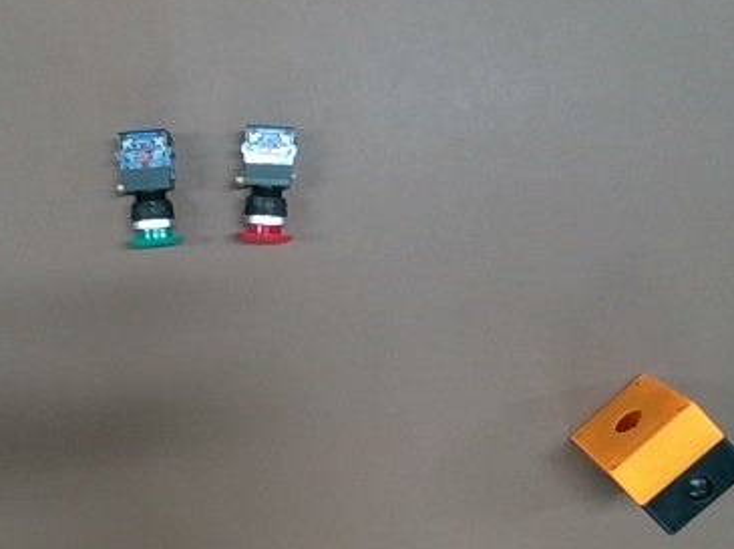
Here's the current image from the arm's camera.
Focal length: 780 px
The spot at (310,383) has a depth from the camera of 57.7 centimetres.
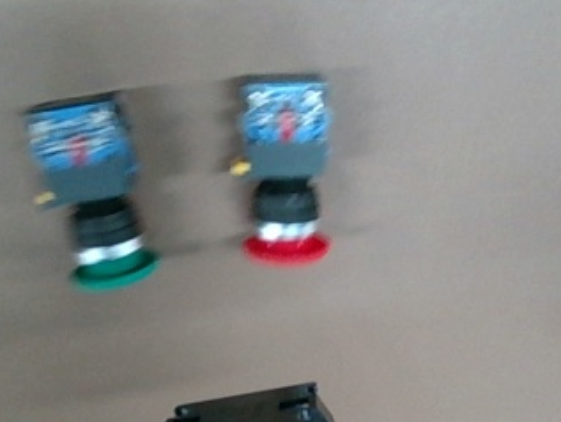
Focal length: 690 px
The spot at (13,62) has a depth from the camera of 29.2 centimetres.
